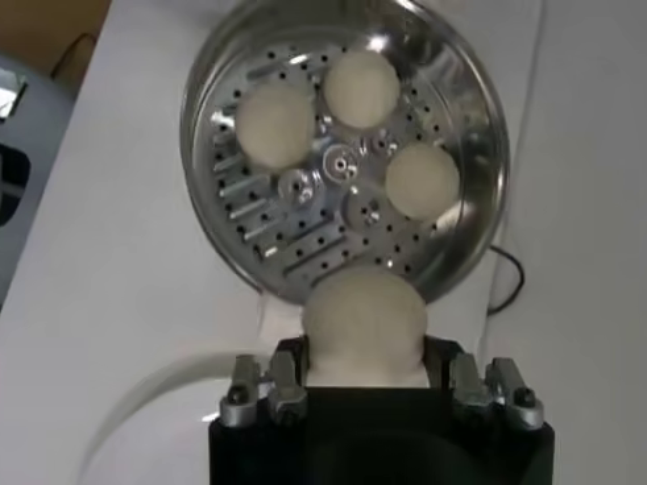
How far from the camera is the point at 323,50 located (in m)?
0.444

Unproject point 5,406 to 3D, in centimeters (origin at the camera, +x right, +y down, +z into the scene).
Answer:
(-33.8, 17.5, 47.8)

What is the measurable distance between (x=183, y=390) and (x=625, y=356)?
20.92 inches

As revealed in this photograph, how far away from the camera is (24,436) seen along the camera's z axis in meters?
0.479

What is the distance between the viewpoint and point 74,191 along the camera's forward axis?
1.701 feet

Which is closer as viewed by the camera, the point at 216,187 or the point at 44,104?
the point at 216,187

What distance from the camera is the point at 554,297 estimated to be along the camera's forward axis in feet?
1.926

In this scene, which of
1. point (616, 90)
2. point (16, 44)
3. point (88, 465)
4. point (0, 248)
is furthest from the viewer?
point (16, 44)

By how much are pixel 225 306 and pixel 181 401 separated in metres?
0.118

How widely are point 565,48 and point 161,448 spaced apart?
79.4 cm

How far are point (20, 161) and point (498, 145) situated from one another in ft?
3.221

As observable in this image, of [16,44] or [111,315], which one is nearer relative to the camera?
[111,315]

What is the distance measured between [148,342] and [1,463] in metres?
0.183

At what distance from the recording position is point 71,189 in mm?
518

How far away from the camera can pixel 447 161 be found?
42.0 cm

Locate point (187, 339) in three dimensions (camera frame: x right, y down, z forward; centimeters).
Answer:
(-16.1, 11.6, 52.9)

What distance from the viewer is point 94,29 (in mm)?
1219

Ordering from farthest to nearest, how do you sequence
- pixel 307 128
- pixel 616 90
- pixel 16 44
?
pixel 16 44 → pixel 616 90 → pixel 307 128

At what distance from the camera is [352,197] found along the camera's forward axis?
0.439 metres

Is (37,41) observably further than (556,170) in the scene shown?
Yes

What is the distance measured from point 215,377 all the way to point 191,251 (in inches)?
6.03

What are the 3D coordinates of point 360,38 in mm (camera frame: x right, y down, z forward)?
(39, -212, 454)

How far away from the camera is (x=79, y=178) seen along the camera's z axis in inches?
20.52
